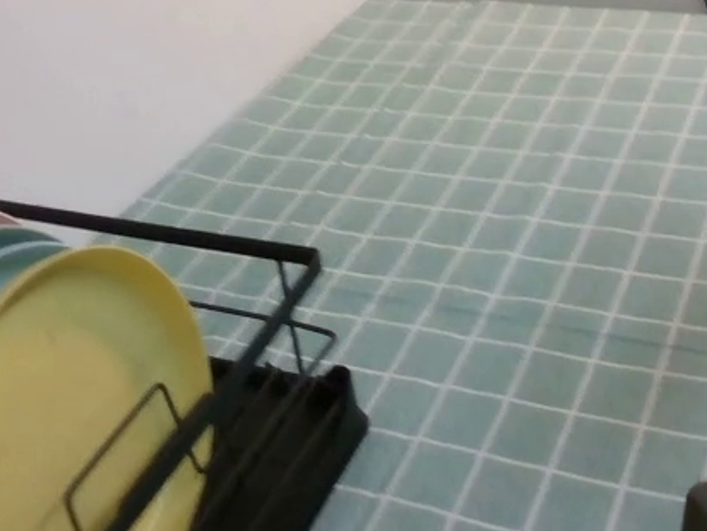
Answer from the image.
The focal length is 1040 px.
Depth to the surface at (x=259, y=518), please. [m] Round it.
0.53
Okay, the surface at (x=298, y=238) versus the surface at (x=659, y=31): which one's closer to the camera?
surface at (x=298, y=238)
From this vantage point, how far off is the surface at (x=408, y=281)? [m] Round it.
0.73
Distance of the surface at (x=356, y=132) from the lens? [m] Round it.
0.93
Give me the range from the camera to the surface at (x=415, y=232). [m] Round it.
0.78
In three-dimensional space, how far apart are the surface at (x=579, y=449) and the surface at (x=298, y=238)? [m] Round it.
0.30
